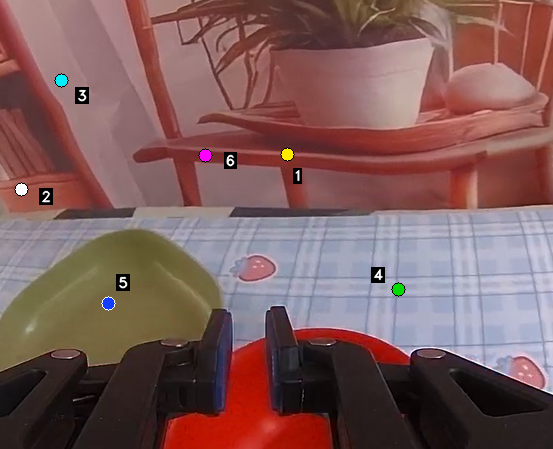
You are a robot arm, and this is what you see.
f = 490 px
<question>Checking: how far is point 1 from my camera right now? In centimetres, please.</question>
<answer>50.8</answer>
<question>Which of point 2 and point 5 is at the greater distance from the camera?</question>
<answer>point 2</answer>
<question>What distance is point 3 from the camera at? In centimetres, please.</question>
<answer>47.9</answer>
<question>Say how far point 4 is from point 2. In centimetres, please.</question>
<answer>53.6</answer>
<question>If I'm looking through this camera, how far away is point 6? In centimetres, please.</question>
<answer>53.8</answer>
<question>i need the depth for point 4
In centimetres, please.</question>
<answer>29.8</answer>
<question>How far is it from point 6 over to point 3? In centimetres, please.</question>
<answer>17.9</answer>
